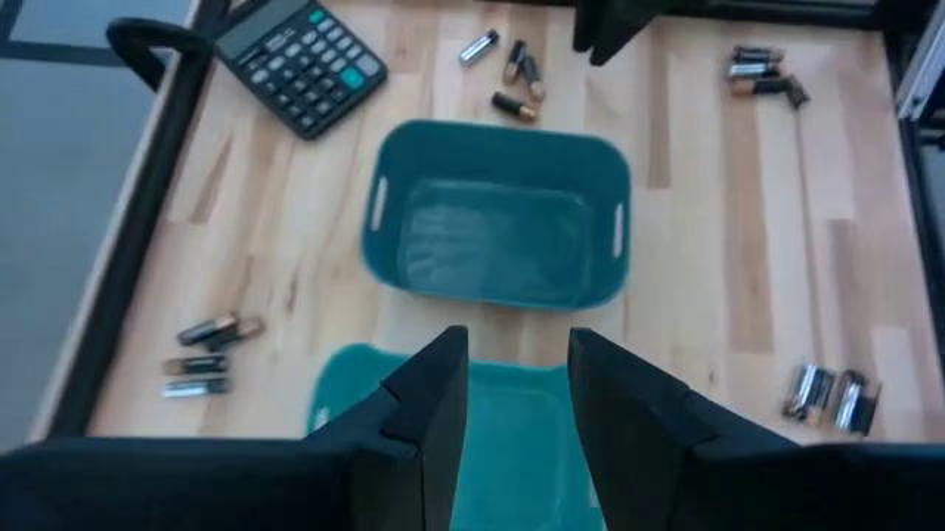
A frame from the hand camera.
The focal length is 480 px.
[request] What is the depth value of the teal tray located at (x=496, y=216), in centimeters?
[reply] 45 centimeters.
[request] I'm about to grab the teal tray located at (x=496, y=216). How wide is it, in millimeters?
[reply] 209 millimeters.
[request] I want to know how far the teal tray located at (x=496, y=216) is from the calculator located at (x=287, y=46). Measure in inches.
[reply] 11 inches.
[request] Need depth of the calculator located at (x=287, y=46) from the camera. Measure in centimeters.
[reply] 48 centimeters.
